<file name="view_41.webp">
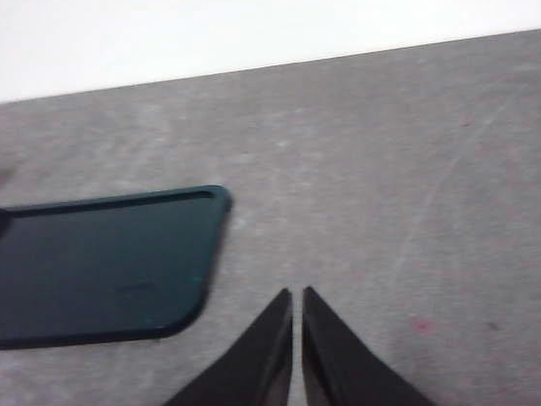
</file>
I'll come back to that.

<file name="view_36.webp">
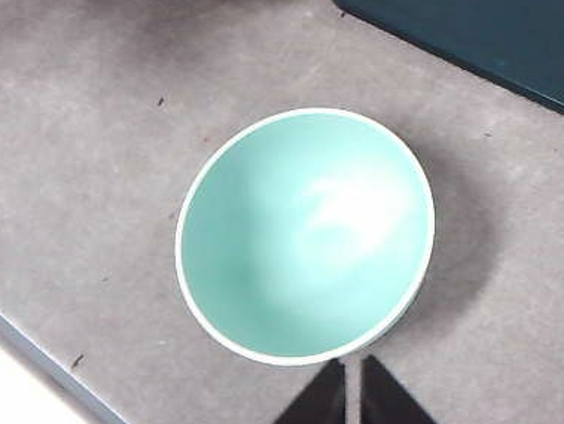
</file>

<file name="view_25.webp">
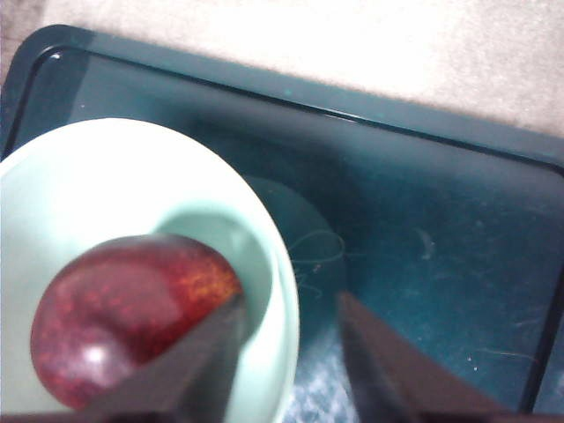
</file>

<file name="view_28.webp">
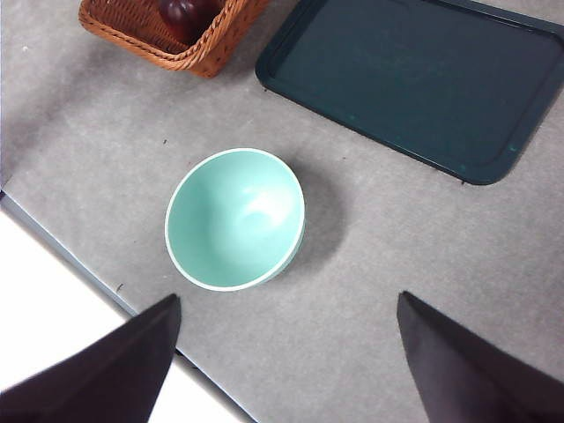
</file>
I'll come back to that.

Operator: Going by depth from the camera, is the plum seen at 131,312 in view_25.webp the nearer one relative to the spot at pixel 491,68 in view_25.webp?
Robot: Yep
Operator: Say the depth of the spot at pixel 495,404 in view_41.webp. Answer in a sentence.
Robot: The spot at pixel 495,404 in view_41.webp lies at roughly 0.202 m from the camera.
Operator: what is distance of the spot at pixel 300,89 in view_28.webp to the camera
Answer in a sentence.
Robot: The spot at pixel 300,89 in view_28.webp is at a depth of 0.400 m.
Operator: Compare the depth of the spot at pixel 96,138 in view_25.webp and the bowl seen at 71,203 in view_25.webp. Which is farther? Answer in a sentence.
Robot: Between the spot at pixel 96,138 in view_25.webp and the bowl seen at 71,203 in view_25.webp, the greater distance from the camera belongs to the bowl seen at 71,203 in view_25.webp.
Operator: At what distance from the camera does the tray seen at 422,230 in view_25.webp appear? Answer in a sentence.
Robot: The tray seen at 422,230 in view_25.webp sits 0.150 m from the camera.
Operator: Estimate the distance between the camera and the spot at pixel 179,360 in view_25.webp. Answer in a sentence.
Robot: Relative to the camera, the spot at pixel 179,360 in view_25.webp sits at a depth of 0.083 m.
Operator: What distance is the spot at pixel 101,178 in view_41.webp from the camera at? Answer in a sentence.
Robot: Relative to the camera, the spot at pixel 101,178 in view_41.webp sits at a depth of 0.469 m.
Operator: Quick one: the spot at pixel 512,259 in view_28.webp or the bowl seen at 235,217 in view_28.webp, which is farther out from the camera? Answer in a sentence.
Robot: Given the bowl seen at 235,217 in view_28.webp and the spot at pixel 512,259 in view_28.webp, the farther one from the lens is the bowl seen at 235,217 in view_28.webp.
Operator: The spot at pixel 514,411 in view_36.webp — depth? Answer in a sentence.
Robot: The spot at pixel 514,411 in view_36.webp lies at roughly 0.293 m from the camera.
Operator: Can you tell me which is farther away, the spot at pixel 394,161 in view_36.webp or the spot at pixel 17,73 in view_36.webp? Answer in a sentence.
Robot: Comparing the spot at pixel 17,73 in view_36.webp and the spot at pixel 394,161 in view_36.webp, the more distant object is the spot at pixel 17,73 in view_36.webp.
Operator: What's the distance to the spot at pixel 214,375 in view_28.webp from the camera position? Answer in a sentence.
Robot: The picture puts the spot at pixel 214,375 in view_28.webp at a depth of 0.338 m.
